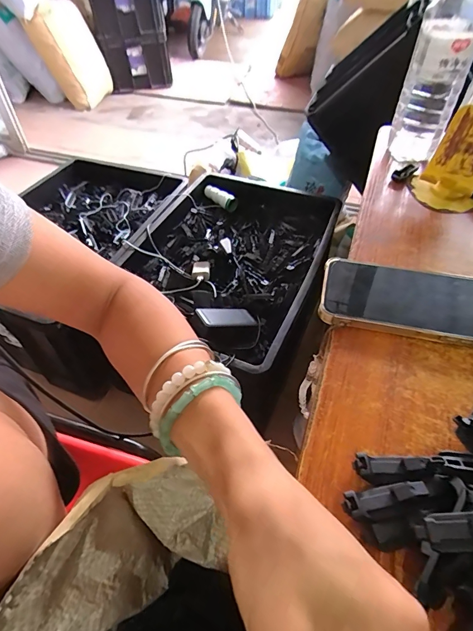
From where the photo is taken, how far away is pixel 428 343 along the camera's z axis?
0.326 metres

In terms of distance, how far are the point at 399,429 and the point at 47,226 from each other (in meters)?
0.292

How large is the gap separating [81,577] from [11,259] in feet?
0.706

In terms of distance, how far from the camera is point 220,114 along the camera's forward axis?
6.969 feet

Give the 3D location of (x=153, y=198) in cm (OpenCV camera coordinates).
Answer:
(-24.1, -33.7, 107.4)

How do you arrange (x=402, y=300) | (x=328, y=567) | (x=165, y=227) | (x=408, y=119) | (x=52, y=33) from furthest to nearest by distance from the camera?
(x=52, y=33) > (x=165, y=227) > (x=408, y=119) > (x=402, y=300) > (x=328, y=567)

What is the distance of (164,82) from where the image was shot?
7.997ft

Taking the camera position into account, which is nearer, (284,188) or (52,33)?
(284,188)

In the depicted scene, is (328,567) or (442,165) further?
(442,165)

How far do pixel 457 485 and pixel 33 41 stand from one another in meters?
2.777

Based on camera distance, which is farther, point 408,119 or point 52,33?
point 52,33

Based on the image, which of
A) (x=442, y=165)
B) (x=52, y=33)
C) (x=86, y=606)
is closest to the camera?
(x=86, y=606)

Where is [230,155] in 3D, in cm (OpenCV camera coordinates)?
(-2.3, -53.6, 126.1)

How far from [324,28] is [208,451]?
8.253 feet

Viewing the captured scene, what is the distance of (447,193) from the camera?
472 mm

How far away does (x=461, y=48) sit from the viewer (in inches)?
17.34

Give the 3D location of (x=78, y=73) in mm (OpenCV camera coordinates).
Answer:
(-922, -1412, 2176)

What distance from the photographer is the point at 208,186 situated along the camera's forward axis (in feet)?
3.542

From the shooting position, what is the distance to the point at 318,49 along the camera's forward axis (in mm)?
2142

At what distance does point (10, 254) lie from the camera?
219 mm

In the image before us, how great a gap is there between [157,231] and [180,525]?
0.787 metres

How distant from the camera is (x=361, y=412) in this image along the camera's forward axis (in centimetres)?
28.4

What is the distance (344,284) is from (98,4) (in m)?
2.671
